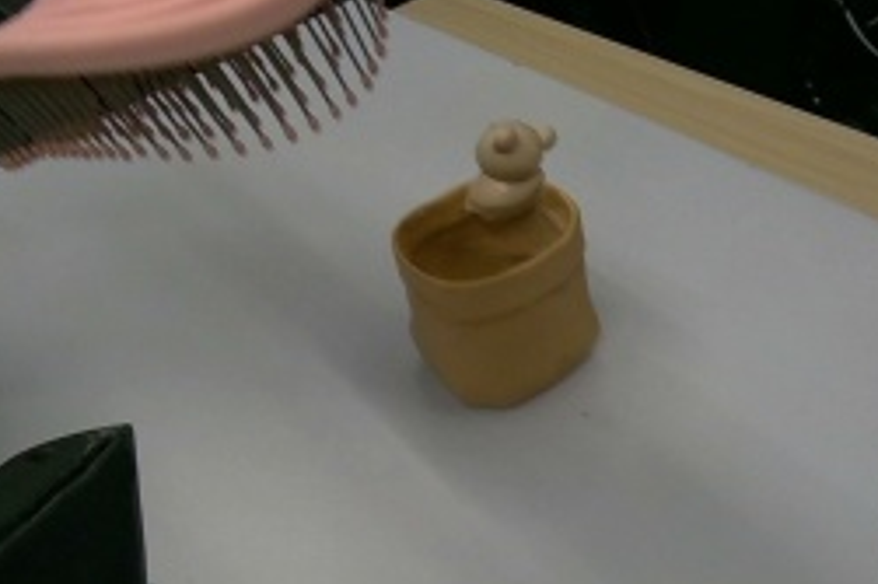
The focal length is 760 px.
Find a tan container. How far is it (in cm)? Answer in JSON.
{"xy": [505, 330], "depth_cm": 30.7}
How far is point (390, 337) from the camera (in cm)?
38.5
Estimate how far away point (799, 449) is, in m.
0.31
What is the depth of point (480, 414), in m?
0.34
